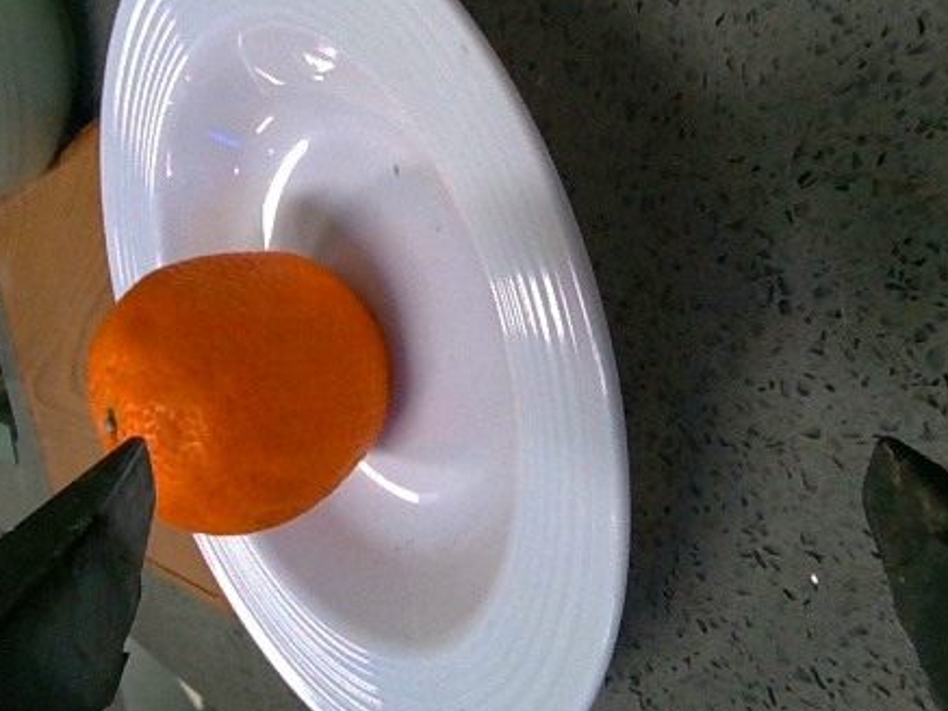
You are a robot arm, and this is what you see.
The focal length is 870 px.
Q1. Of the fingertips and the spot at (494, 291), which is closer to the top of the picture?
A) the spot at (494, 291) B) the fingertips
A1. A

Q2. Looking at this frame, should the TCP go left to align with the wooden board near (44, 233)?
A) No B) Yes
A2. B

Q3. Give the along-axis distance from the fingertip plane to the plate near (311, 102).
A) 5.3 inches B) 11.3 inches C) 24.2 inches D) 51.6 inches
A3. A

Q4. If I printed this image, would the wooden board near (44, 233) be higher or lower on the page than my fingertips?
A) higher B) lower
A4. A

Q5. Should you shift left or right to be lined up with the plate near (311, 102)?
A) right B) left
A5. B

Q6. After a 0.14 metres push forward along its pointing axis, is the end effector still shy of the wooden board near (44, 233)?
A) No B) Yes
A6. B

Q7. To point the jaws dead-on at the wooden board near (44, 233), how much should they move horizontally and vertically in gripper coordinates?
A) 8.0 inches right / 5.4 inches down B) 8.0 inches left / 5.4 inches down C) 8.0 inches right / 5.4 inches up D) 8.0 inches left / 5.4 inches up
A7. B

